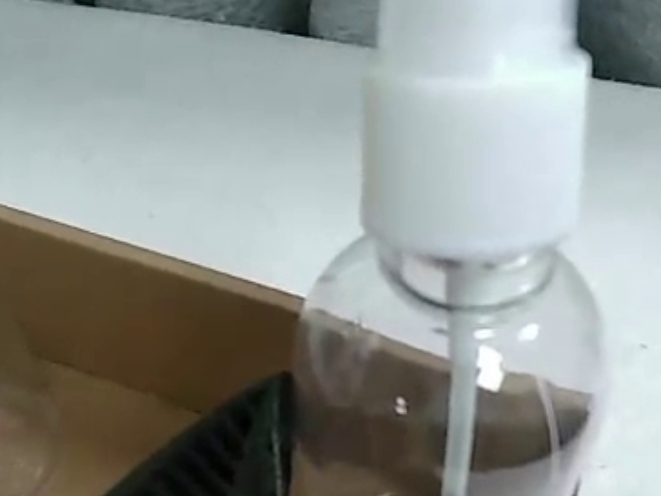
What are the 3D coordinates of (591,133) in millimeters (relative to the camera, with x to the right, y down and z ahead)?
(94, -41, 295)

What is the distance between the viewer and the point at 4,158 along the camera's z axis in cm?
29.7

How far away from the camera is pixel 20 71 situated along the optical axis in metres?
0.339

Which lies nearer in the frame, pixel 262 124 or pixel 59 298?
pixel 59 298

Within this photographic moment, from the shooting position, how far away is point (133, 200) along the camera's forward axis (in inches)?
10.92

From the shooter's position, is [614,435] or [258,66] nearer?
[614,435]

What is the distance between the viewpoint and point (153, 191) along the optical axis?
11.04 inches

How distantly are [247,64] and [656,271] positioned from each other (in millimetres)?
181

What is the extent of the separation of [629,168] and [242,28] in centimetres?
17.2

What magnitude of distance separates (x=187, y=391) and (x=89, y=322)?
2.8 centimetres

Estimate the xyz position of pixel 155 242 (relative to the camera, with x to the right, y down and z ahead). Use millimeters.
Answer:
(-55, -1, 262)

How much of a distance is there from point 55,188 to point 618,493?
203mm

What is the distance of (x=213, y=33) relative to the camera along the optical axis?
14.00 inches

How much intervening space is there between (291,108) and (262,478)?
0.713 ft

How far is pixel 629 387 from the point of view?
212 mm

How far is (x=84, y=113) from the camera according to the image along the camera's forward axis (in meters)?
0.317

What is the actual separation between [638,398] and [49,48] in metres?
0.271

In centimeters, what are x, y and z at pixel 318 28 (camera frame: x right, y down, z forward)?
(-0.5, -8.9, 34.4)

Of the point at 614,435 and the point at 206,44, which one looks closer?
the point at 614,435

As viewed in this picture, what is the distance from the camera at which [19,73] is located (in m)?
0.338

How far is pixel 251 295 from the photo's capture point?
0.525 ft
